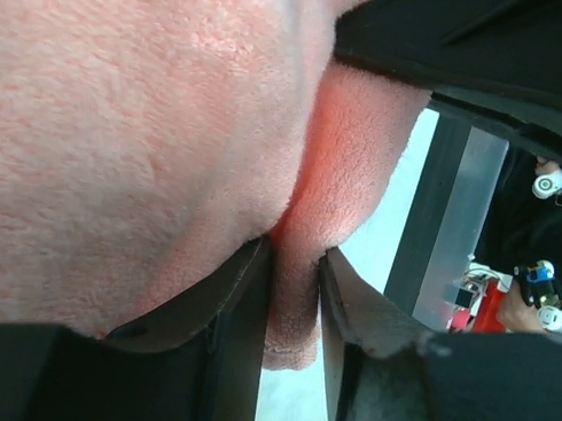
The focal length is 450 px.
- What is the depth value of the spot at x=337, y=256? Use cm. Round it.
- Somewhere near 13 cm.
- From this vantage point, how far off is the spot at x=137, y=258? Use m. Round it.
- Its depth is about 0.11 m.
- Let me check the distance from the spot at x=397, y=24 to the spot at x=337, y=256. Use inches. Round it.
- Roughly 3 in in a straight line.
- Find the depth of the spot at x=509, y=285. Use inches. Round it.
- I'd say 42 in.
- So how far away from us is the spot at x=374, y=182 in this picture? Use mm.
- The spot at x=374, y=182 sits about 146 mm away.
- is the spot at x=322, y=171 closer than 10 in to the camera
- yes
